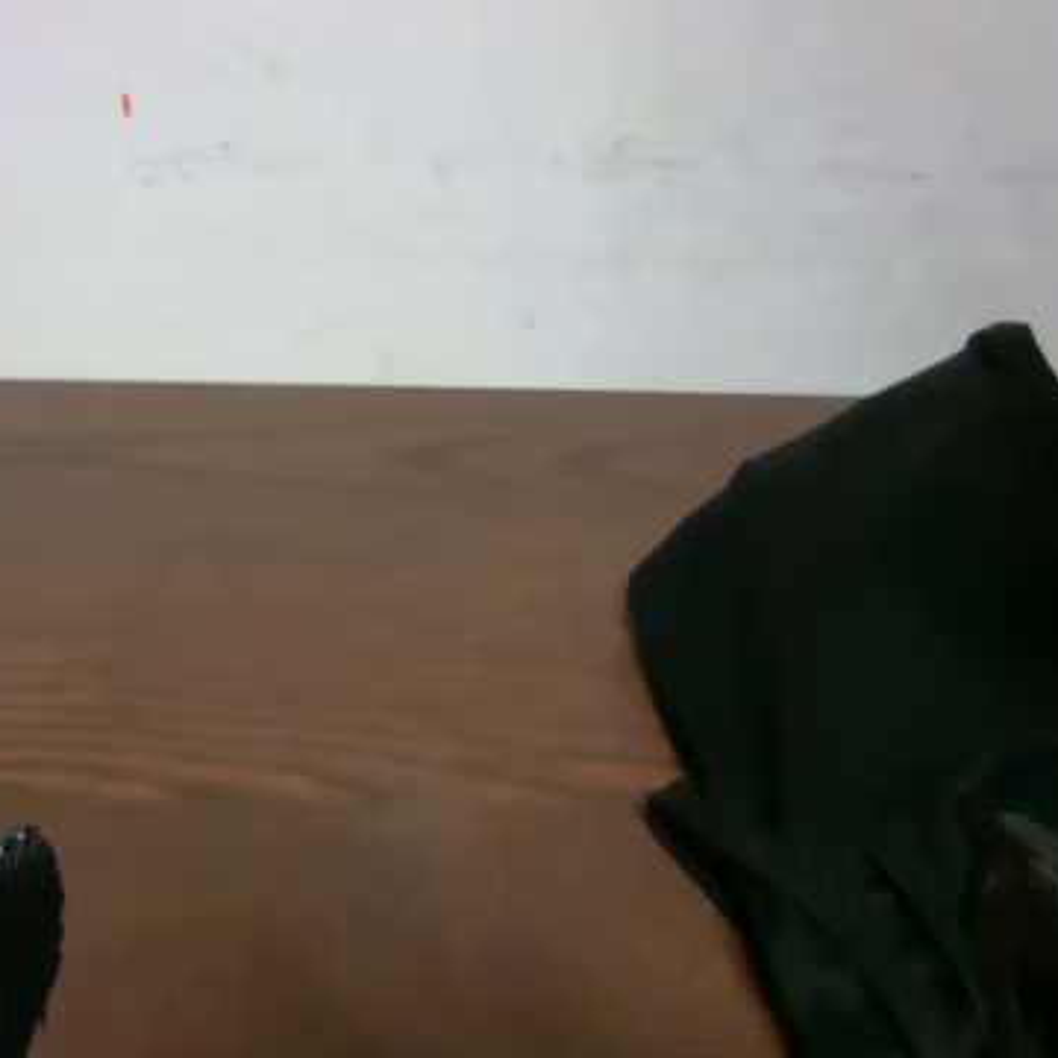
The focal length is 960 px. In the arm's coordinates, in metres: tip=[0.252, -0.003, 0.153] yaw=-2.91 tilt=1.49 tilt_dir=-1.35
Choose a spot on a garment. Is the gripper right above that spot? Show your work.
Garment: pixel (1018, 677)
Going straight down, the gripper lands: below the image
Error right in the image ≈ 0.213 m
Error up in the image ≈ 0.225 m
Image right, in the arm's axes = (cos(yaw), sin(yaw)) = (cos(-2.91), sin(-2.91)) = (-0.973, -0.230)
Image up, in the arm's axes = (-sin(yaw), cos(yaw)) = (0.230, -0.973)
Move = error right × image right + error up × image up = 0.213 × (-0.973, -0.230) + 0.225 × (0.230, -0.973) = (-0.155, -0.268) m
Target = tip + move = (0.252, -0.003) + (-0.155, -0.268) = (0.097, -0.271) m
Length of the move = √((-0.155)² + (-0.268)²) = 0.310 m
Lined up (within 0.02 m)? 0.310 ≥ 0.02, so no
